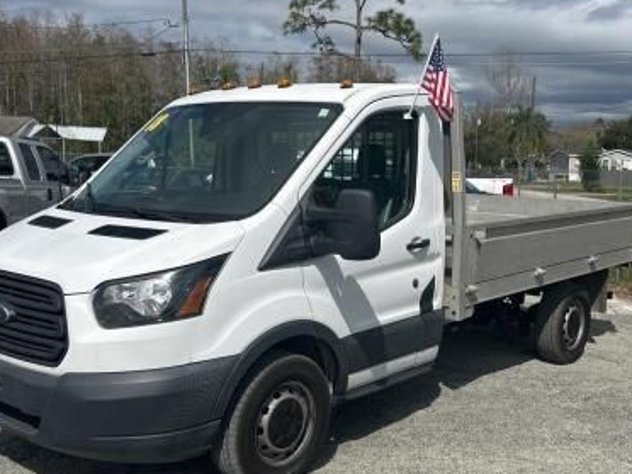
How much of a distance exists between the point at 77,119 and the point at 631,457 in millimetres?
64871

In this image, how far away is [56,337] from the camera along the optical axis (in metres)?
3.65

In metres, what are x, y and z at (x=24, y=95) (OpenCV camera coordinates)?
(-24.57, -11.92, 67.27)

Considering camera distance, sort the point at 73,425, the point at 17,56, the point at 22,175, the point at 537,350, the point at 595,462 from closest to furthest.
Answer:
the point at 73,425 → the point at 595,462 → the point at 537,350 → the point at 22,175 → the point at 17,56

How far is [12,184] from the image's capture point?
10594mm

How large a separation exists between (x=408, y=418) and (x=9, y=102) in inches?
2715

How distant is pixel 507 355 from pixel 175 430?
4102mm

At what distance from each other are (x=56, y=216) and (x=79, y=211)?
0.44 ft

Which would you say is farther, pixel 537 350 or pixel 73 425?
pixel 537 350

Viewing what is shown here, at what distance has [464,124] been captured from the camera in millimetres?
5325

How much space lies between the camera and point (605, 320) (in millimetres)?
8583

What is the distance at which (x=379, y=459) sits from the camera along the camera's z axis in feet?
14.9

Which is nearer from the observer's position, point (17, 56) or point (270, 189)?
point (270, 189)

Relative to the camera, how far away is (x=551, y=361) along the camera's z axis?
6651mm

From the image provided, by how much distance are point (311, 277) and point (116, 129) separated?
57254 mm

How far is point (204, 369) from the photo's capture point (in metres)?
3.65

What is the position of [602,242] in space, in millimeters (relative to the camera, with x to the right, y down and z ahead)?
(2591, 46, 6798)

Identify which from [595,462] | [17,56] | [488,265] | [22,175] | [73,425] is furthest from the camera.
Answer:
[17,56]

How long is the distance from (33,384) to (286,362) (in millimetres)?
1211

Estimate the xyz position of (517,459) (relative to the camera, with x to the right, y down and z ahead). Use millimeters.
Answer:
(1219, 1349, 4562)

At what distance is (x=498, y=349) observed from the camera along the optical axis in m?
7.15

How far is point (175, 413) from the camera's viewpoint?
11.8 ft

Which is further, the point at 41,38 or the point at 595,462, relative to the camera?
the point at 41,38
